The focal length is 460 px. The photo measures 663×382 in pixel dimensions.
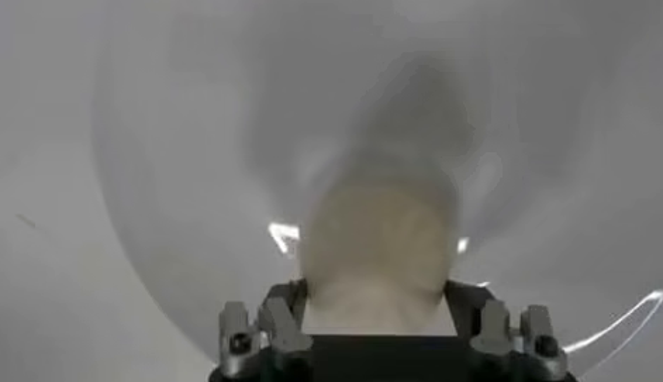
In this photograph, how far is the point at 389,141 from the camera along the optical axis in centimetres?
24.3

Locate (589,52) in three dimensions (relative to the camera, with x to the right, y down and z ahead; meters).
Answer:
(0.129, -0.069, 0.222)

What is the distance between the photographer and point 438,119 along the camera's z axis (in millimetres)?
238

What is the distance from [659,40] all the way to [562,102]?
0.052 metres

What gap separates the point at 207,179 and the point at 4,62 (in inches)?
5.23

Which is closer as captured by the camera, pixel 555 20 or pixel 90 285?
pixel 555 20

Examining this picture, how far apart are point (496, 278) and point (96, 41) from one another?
0.252 metres

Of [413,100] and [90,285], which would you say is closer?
[413,100]

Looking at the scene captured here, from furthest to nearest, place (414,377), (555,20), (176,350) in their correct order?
(176,350)
(555,20)
(414,377)

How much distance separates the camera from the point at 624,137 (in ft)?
0.736

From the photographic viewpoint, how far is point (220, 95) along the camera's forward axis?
24.5cm

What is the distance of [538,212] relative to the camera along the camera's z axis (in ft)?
0.775

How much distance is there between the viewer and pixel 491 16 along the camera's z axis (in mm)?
226

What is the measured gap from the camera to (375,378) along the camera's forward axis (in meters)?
0.142

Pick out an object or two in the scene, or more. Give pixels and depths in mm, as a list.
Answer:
- plate (183, 133): 245 mm
- baozi (375, 253): 233 mm

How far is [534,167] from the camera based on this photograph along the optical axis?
9.21 inches

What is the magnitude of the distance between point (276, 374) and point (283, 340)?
13mm

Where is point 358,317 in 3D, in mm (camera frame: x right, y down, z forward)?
(14, 63, 231)
